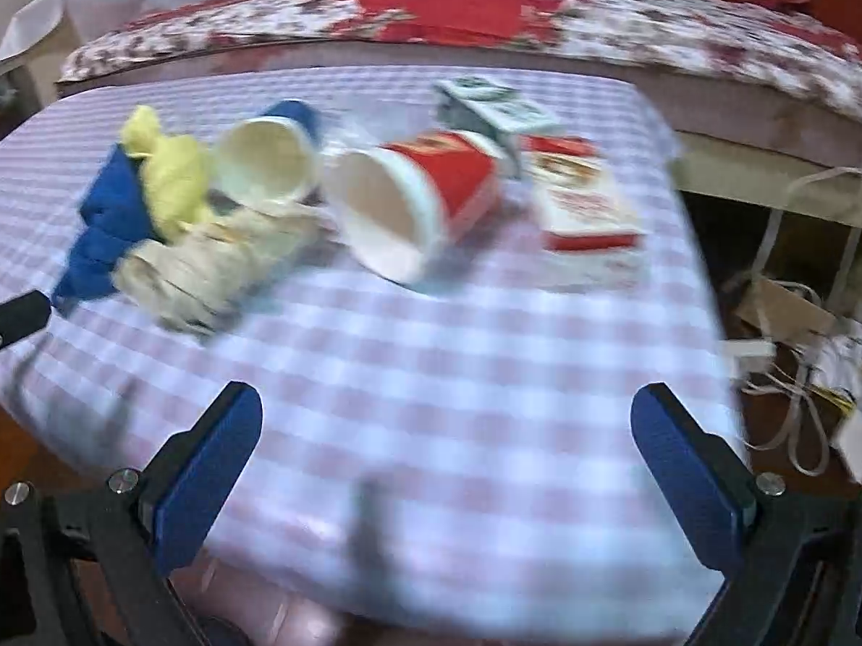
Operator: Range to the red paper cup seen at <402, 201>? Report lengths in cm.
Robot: 20.7 centimetres
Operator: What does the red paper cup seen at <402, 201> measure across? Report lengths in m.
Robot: 0.060 metres
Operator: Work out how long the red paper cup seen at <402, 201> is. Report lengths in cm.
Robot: 9.3 centimetres
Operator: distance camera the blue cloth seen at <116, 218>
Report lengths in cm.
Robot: 22.5 centimetres
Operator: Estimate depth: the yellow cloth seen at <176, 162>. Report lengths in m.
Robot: 0.242 metres
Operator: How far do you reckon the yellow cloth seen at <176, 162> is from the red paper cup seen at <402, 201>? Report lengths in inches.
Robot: 6.2 inches
